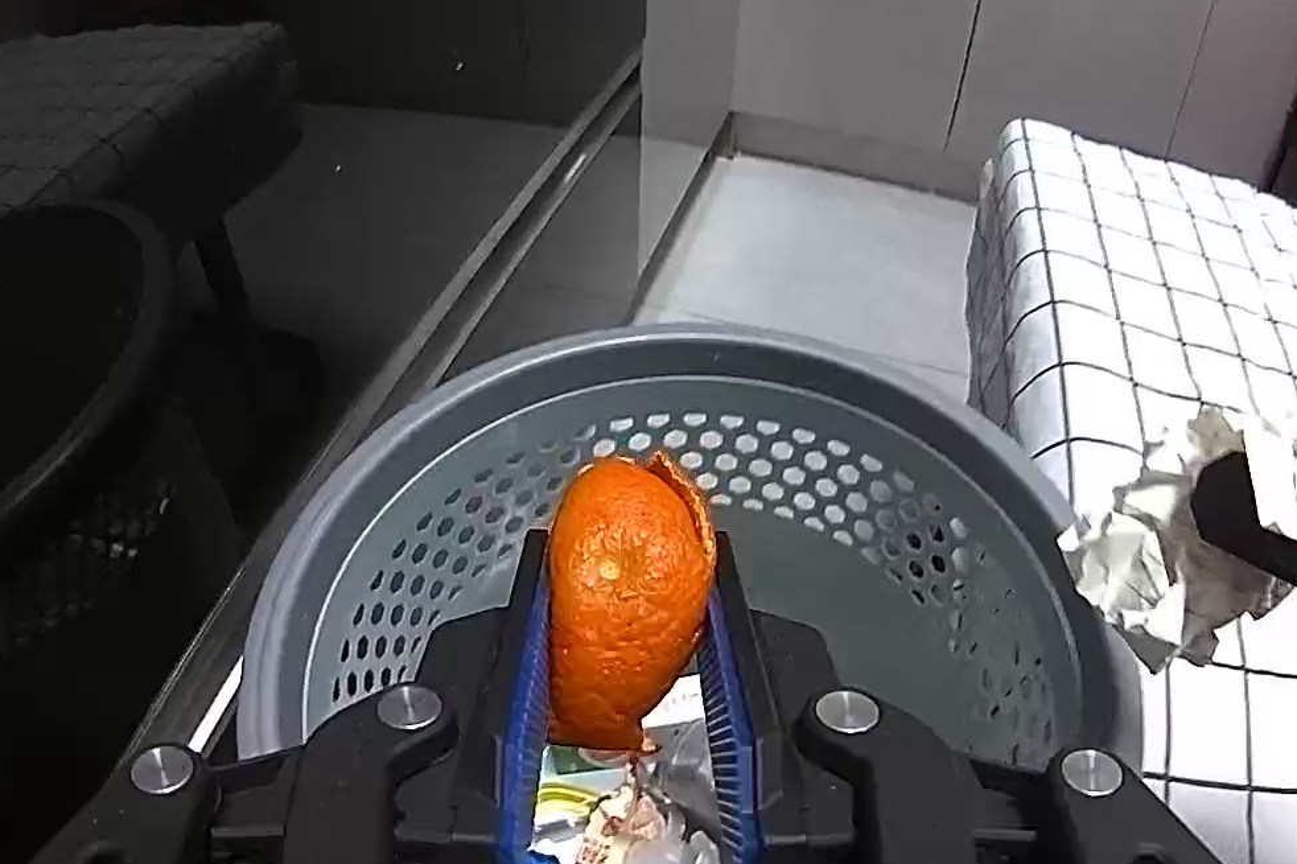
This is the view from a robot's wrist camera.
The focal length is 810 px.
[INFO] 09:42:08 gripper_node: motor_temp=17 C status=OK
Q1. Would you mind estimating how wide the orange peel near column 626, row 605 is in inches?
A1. 0.8 in

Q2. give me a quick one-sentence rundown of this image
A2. A gripper with blue-lined fingers holds an orange peel over a round grey perforated bin with some rubbish in it, next to a surface with a white checked cloth and a crumpled piece of paper, with a dark reflective panel on the left.

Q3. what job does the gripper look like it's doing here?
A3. It looks like it's dropping a piece of orange peel into a bin.

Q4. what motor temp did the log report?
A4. The log reported a motor temp of 17 C.

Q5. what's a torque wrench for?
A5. It's for tightening a bolt or nut to a specific torque.

